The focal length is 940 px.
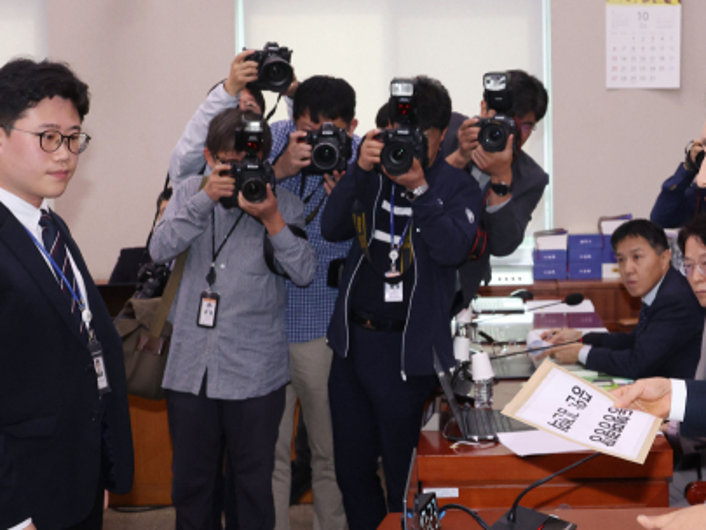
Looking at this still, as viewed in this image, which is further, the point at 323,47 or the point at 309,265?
the point at 323,47

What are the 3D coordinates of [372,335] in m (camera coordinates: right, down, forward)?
(0.06, 0.22, 2.88)

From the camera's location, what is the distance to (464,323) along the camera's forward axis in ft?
10.9

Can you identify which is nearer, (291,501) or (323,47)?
(291,501)

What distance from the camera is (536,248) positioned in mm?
4718

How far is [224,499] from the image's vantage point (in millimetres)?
3340

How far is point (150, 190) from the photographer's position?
196 inches

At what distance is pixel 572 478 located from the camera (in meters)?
2.31

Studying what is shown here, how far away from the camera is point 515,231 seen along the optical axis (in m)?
3.26

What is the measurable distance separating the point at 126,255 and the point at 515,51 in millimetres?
2285

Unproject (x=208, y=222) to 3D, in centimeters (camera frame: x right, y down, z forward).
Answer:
(-44, -13, 288)

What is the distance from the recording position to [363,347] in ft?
9.47

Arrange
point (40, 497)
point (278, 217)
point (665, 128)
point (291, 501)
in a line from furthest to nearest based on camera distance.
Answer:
1. point (665, 128)
2. point (291, 501)
3. point (278, 217)
4. point (40, 497)

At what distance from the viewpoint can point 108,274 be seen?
5063mm

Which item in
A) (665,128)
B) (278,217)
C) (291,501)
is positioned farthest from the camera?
(665,128)

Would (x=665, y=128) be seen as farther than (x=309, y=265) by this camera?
Yes

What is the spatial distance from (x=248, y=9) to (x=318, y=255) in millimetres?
2274

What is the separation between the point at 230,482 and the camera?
10.3 ft

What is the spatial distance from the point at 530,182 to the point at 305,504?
172 centimetres

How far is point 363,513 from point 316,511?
0.39 m

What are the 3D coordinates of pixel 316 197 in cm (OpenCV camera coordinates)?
(-13, -23, 329)

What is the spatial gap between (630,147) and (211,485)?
302 centimetres

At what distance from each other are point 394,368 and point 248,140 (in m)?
0.82
